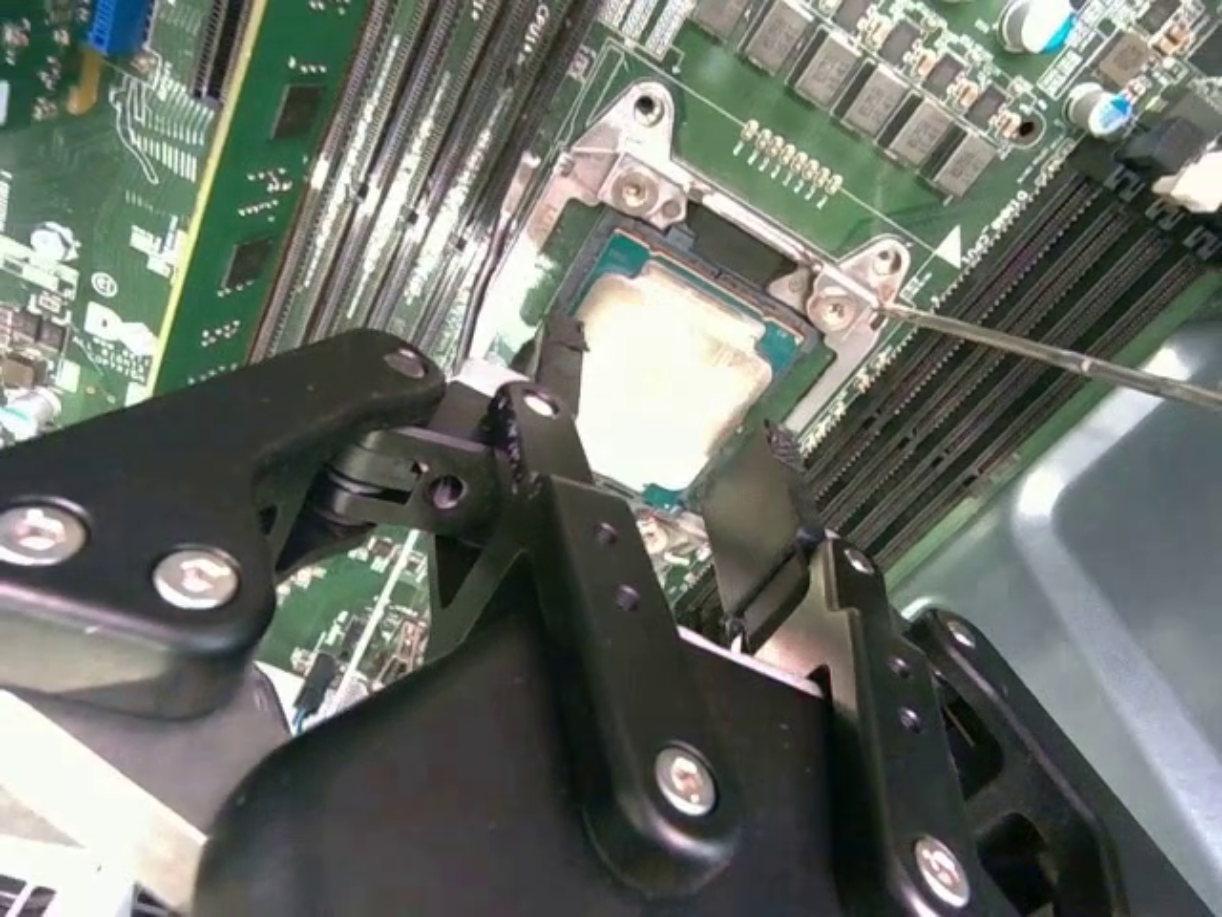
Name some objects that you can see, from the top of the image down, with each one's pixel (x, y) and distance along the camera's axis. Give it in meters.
green motherboard: [722, 193]; 0.143 m
thin metal rod: [1053, 356]; 0.110 m

